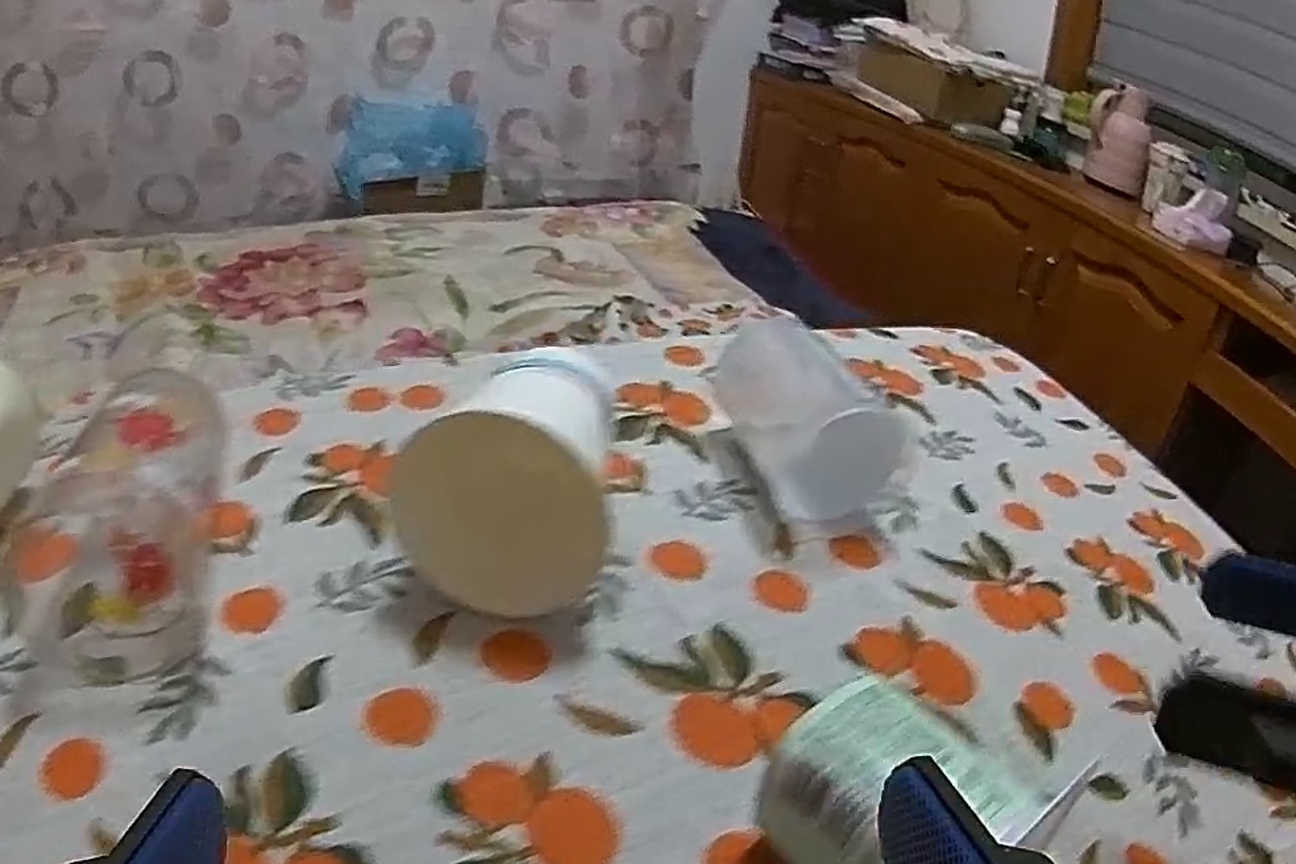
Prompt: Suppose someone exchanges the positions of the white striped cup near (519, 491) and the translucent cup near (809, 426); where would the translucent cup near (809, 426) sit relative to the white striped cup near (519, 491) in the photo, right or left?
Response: left

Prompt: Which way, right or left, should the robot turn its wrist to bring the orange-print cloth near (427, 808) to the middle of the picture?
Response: left

